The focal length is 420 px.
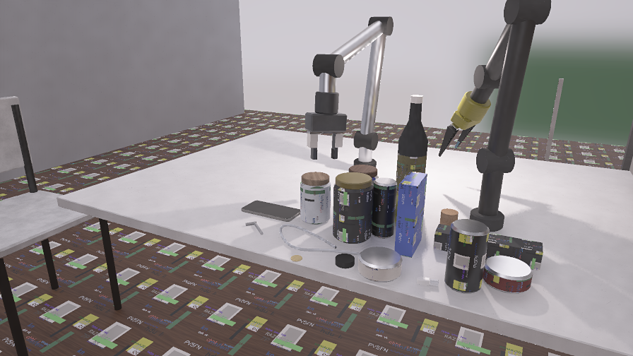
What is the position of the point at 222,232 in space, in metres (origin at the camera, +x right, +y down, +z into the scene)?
(-0.224, 0.130, 0.995)

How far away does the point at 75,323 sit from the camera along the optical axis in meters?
1.648

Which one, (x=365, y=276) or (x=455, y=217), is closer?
(x=365, y=276)

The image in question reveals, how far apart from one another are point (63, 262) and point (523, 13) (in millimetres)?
2230

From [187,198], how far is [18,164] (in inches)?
37.16

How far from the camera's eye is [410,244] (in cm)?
87.7

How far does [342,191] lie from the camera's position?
2.979 ft

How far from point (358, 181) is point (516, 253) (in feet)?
1.151

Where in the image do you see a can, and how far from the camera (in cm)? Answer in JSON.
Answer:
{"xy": [466, 256], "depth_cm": 73.5}

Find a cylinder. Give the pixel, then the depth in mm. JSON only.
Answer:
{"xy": [448, 216], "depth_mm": 1006}

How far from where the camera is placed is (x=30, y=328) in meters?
1.623

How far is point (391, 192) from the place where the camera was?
0.931 m

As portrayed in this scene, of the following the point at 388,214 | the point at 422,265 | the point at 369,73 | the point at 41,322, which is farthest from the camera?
the point at 41,322

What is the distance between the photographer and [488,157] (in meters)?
0.956

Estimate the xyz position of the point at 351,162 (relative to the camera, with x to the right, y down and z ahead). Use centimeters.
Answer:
(13.1, -5.9, 156.8)

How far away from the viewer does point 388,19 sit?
135.9 centimetres

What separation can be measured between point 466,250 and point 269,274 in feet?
4.584

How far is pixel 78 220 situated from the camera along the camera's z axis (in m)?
1.493

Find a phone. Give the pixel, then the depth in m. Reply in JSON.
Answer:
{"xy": [271, 210], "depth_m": 1.101}

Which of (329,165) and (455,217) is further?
(329,165)
